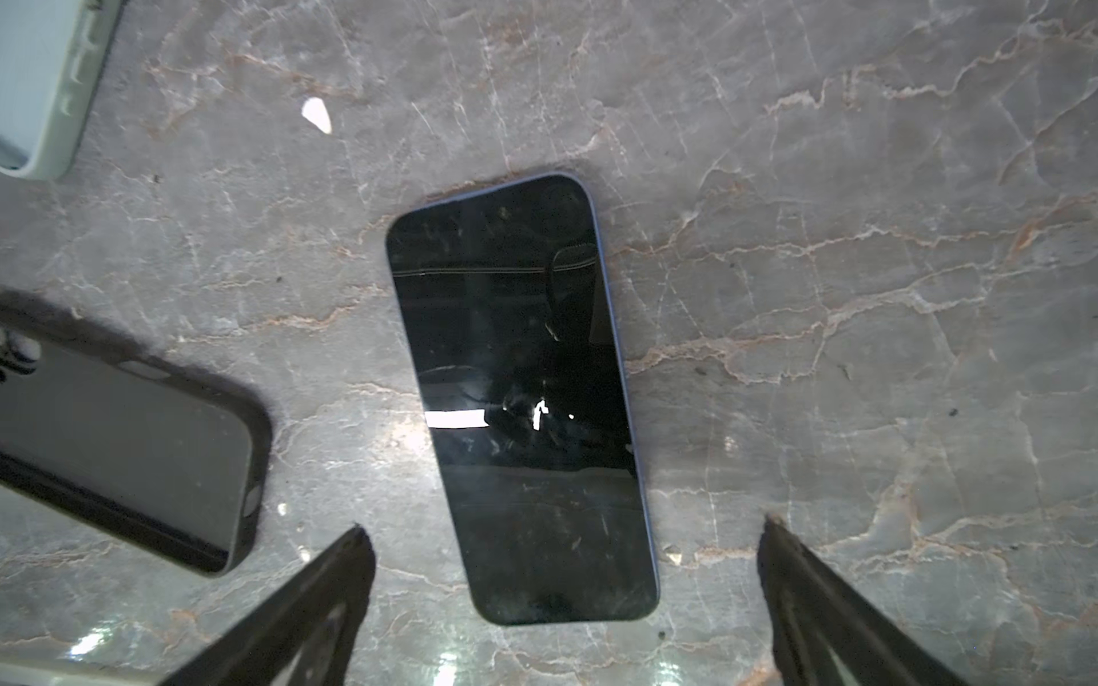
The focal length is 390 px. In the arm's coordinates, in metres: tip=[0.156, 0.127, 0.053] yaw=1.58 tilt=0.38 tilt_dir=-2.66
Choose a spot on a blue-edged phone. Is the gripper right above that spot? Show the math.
Blue-edged phone: pixel (522, 403)
Going straight down, the gripper lands at: (579, 470)
Error right in the image ≈ -0.020 m
Error up in the image ≈ 0.021 m
Image right, in the arm's axes = (cos(yaw), sin(yaw)) = (cos(1.58), sin(1.58)) = (-0.009, 1.000)
Image up, in the arm's axes = (-sin(yaw), cos(yaw)) = (-1.000, -0.009)
Move = error right × image right + error up × image up = -0.020 × (-0.009, 1.000) + 0.021 × (-1.000, -0.009) = (-0.021, -0.020) m
Goal = tip + move = (0.156, 0.127) + (-0.021, -0.020) = (0.135, 0.107) m
Length of the move = √((-0.021)² + (-0.020)²) = 0.029 m
Lined up (within 0.02 m)? 0.029 ≥ 0.02, so no
